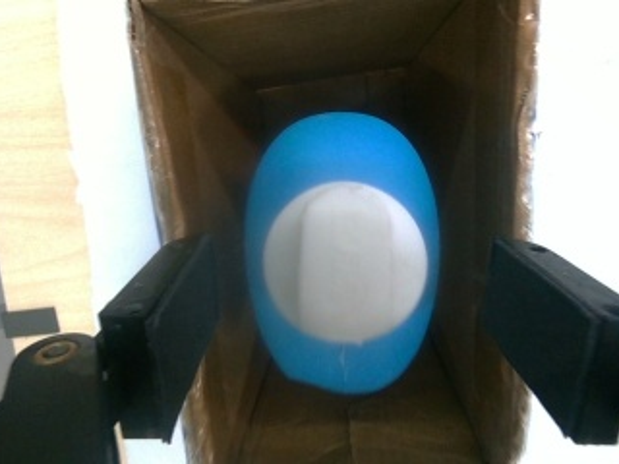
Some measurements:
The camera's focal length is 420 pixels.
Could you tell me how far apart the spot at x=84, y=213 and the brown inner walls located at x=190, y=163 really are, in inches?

about 8.8in

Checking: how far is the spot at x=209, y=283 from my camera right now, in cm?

about 9.4cm

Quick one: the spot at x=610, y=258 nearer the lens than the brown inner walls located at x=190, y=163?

no

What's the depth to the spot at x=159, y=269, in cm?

about 8.1cm

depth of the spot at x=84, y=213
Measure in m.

about 0.311m

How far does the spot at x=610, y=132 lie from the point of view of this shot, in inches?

about 10.6in

